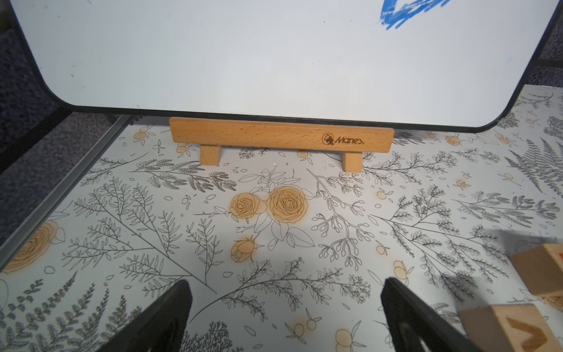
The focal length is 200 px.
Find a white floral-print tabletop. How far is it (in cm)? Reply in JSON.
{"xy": [152, 213], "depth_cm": 18.1}
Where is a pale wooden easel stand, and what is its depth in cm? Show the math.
Pixel: (281, 135)
Opposite edges: (173, 140), (389, 151)
Span in the image = √((389 - 173)² + (151 - 140)²) = 216 px
Actual span ≈ 19.2 cm
Depth = focal length × actual span / span in the image = 200 × 19.2 / 216 = 17.8 cm
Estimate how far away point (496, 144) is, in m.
0.260
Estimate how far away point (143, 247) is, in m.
0.164
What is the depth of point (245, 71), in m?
0.168
